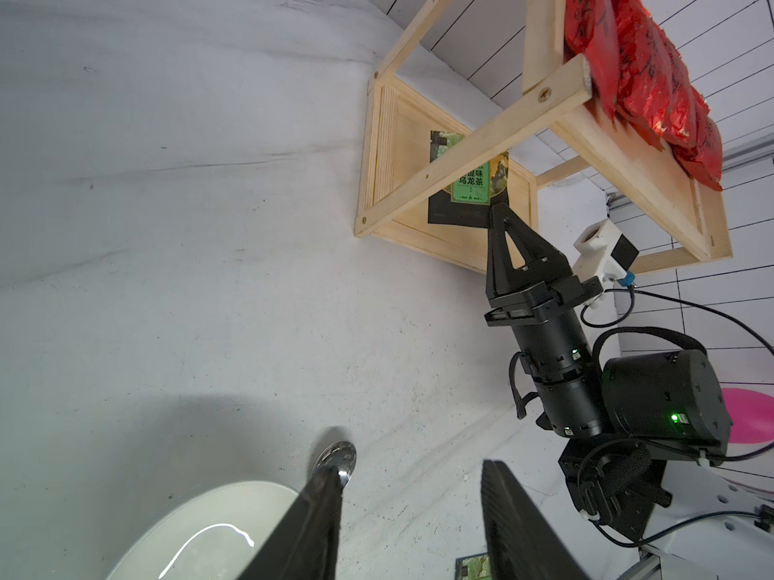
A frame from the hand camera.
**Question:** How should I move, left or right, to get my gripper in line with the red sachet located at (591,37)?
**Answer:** right

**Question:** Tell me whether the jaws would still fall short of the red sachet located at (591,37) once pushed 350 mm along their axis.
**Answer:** no

